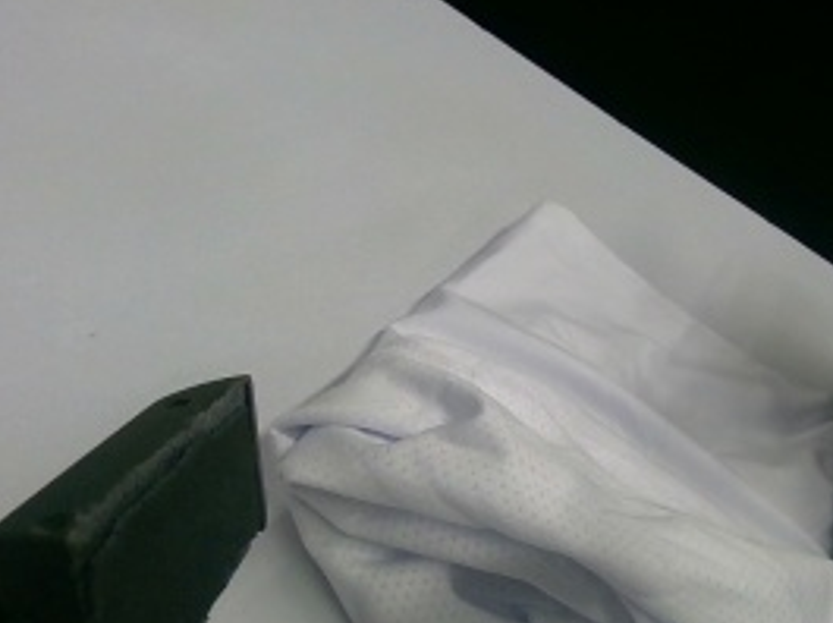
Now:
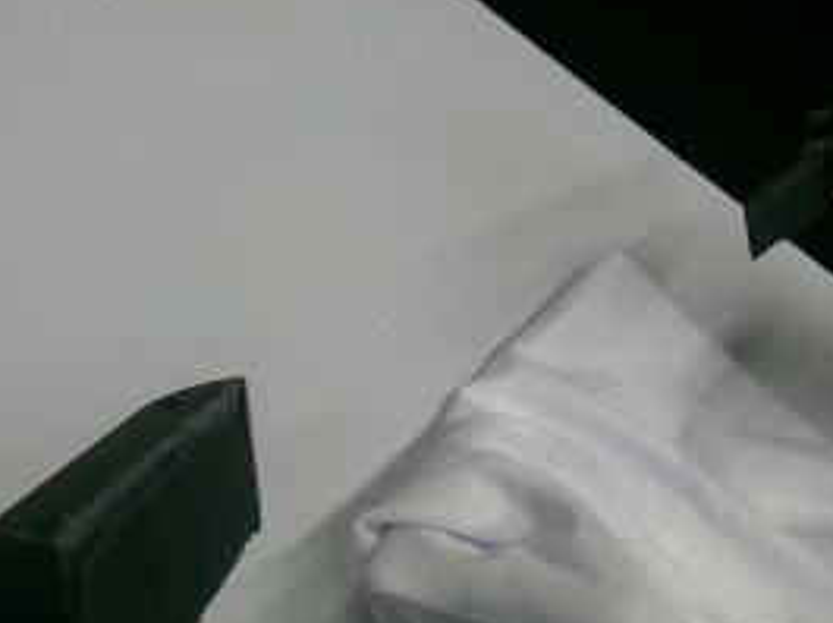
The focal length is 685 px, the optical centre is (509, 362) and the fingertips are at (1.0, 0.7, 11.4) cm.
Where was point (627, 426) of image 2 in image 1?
[559, 357]
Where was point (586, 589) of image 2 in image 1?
[498, 471]
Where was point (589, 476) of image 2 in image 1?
[512, 391]
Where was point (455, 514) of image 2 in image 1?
[366, 410]
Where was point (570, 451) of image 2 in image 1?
[494, 370]
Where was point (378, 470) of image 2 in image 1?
[305, 399]
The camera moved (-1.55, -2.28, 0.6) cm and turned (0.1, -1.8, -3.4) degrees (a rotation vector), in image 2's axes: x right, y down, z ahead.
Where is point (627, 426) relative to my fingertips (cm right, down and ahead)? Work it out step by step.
Same point in image 1: (559, 357)
Lens distortion: small
Without the rotation = (559, 357) rotated by (-0.1, 1.8, 3.4) degrees = (581, 362)
Parallax in y = 362 − 426 = -64 px
Pixels from centre = 362 − 362 = 0 px
Depth = (focal length × move down − pixels from centre × move ahead) ÷ parallax = (685 × (-2.28) − 0 × 0.6) ÷ (-64) = (-1561.8 − 0) ÷ (-64) = -1561.8 ÷ (-64) = 24.4 cm
Right of the camera = (x − centre x) × depth ÷ focal length = (627 − 509) × 24.4 ÷ 685 = 4.2 cm
Down from the camera = (y − centre y) × depth ÷ focal length = (426 − 362) × 24.4 ÷ 685 = 2.3 cm
Offset = (right, down, depth) − fingertips = (4.2, 2.3, 24.4) − (1.0, 0.7, 11.4) = (3.2, 1.6, 13.0) cm
Between the fingers? no
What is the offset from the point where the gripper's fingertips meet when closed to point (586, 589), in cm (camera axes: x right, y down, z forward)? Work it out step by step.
Same point in image 1: (498, 471)
Lens distortion: small
Without the rotation = (498, 471) rotated by (-0.1, 1.8, 3.4) degrees = (513, 472)
Parallax in y = 472 − 589 = -117 px
Pixels from centre = 472 − 362 = 110 px
Depth = (focal length × move down − pixels from centre × move ahead) ÷ parallax = (685 × (-2.28) − 110 × 0.6) ÷ (-117) = (-1561.8 − 66) ÷ (-117) = -1627.8 ÷ (-117) = 13.9 cm
Right of the camera = (x − centre x) × depth ÷ focal length = (586 − 509) × 13.9 ÷ 685 = 1.6 cm
Down from the camera = (y − centre y) × depth ÷ focal length = (589 − 362) × 13.9 ÷ 685 = 4.6 cm
Offset = (right, down, depth) − fingertips = (1.6, 4.6, 13.9) − (1.0, 0.7, 11.4) = (0.6, 3.9, 2.5) cm
Between the fingers? no
